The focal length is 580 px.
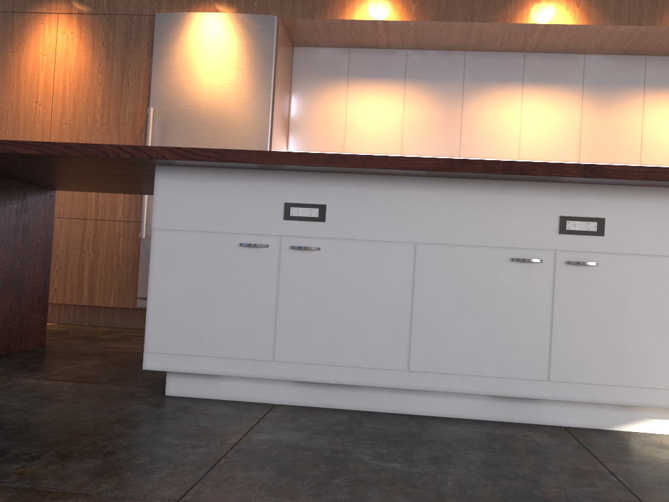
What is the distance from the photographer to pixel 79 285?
449cm

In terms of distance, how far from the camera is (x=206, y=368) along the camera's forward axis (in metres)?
2.24

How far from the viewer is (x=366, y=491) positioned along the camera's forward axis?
1415 mm

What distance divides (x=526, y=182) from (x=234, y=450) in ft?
4.53

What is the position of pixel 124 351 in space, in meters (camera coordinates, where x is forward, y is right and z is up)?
(3.34, -1.35, -0.51)

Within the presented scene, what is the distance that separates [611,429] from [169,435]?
1.58m

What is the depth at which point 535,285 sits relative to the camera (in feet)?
7.04

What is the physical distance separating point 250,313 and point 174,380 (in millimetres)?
426

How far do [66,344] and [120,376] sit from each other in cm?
110

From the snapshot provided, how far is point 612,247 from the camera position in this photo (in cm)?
213

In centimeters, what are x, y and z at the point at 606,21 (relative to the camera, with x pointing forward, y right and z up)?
(421, 180, 176)

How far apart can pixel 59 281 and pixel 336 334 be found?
127 inches

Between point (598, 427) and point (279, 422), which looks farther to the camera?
point (598, 427)

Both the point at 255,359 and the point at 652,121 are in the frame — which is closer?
the point at 255,359

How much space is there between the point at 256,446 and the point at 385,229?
3.01 ft

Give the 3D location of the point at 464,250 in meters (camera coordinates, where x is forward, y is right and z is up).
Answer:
(2.17, 0.40, 0.05)

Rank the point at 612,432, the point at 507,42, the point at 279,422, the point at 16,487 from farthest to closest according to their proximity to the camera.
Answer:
the point at 507,42 → the point at 612,432 → the point at 279,422 → the point at 16,487

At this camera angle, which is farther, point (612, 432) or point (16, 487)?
point (612, 432)

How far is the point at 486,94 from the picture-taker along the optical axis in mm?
4813

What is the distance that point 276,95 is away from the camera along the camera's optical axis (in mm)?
4461

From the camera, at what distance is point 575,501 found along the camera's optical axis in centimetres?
143

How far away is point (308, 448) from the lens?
5.69 ft

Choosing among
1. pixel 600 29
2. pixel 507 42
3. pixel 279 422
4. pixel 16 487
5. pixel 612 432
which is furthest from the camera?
pixel 507 42
